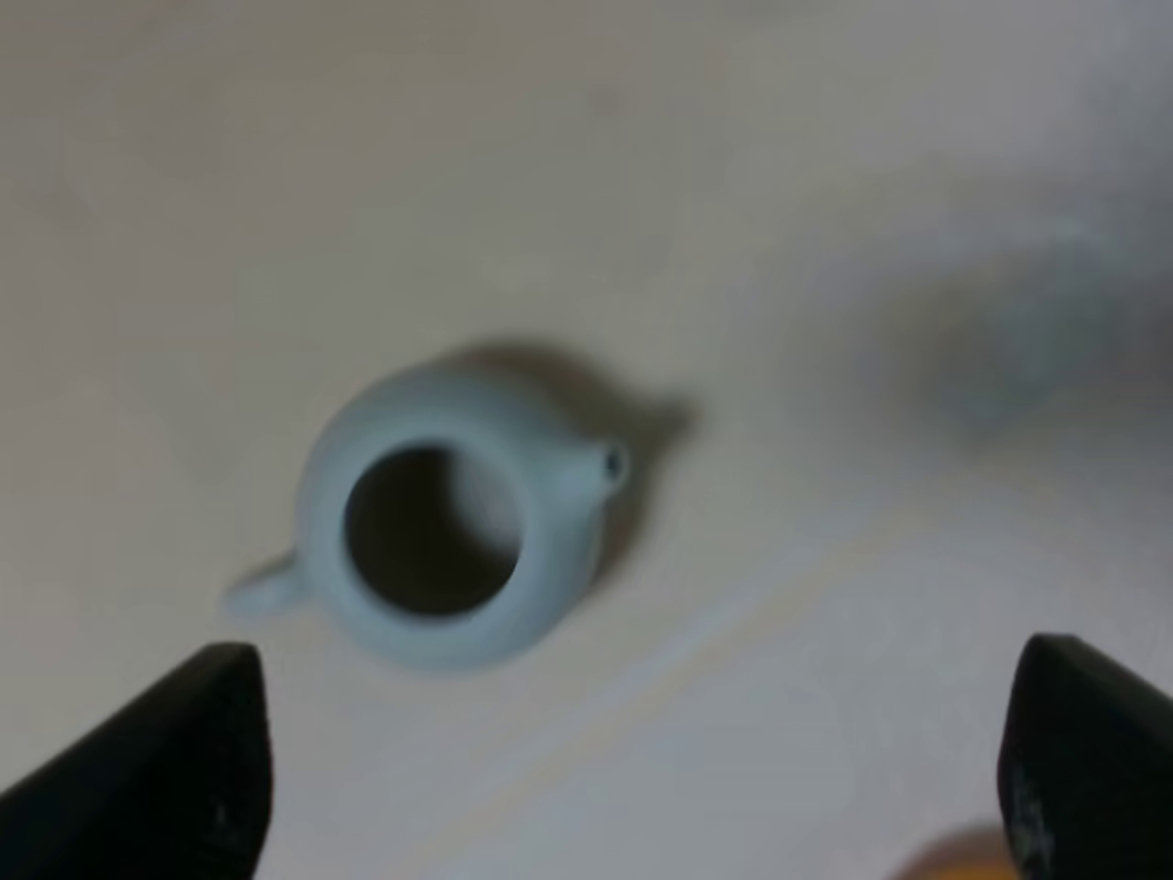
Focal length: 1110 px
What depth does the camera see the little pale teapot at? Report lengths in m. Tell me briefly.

Estimated at 0.345 m.

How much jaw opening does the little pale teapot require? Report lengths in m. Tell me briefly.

Probably around 0.085 m.

